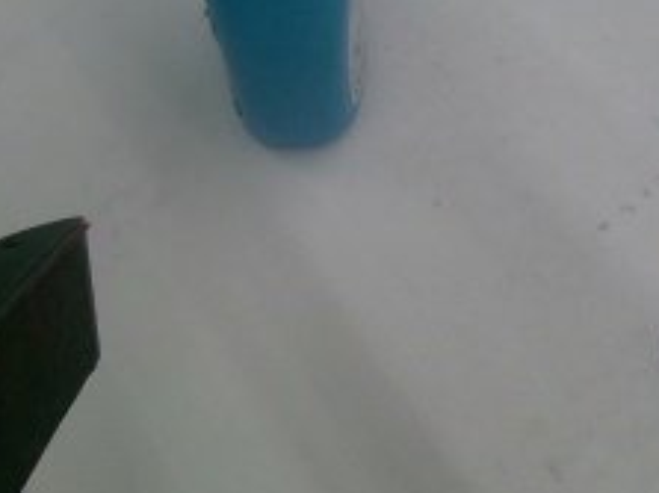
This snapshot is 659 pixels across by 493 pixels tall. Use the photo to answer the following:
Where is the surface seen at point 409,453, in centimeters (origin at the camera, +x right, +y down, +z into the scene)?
(2.6, 6.8, 21.8)

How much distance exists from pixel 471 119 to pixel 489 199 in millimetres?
34

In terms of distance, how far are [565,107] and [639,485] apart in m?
0.14

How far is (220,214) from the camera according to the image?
0.25 meters

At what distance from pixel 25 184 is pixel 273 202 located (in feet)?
0.35

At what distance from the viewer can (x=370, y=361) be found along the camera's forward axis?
228mm

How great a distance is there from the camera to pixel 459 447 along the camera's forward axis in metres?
0.22

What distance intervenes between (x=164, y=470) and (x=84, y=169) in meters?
0.12

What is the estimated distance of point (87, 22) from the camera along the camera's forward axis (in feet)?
0.94

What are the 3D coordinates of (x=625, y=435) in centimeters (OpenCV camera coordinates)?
(9.5, 6.1, 21.1)

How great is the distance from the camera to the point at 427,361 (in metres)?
0.23

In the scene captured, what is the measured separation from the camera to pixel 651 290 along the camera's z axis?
22.3 cm

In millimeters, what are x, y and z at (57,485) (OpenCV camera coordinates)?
(-96, 84, 230)

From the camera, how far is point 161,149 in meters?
0.26

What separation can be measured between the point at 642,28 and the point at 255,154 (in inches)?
6.43

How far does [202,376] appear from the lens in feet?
0.77

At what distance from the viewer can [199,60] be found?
0.28 metres

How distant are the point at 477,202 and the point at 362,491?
109mm
